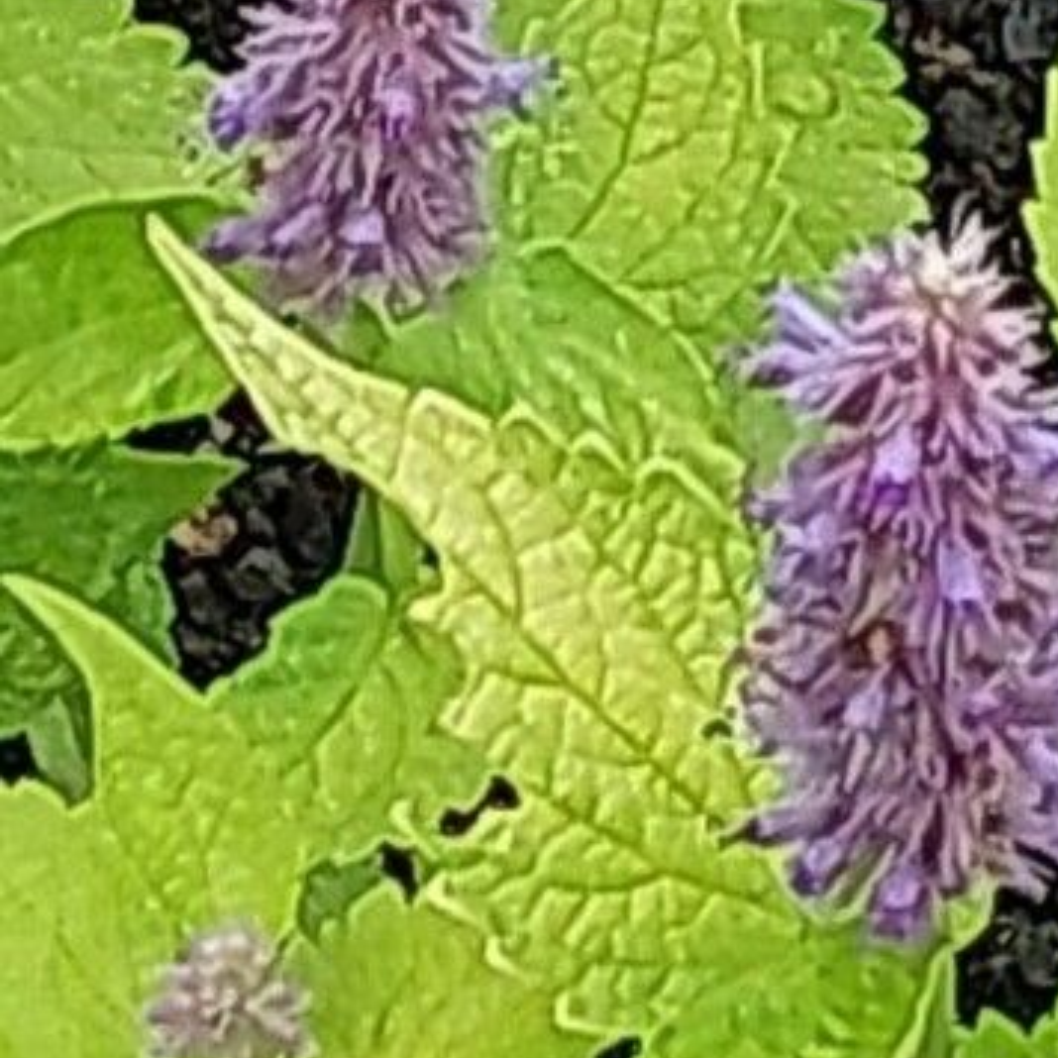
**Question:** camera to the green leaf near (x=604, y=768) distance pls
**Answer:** 58.2 centimeters

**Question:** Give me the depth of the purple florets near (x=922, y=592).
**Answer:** 55.5 centimeters

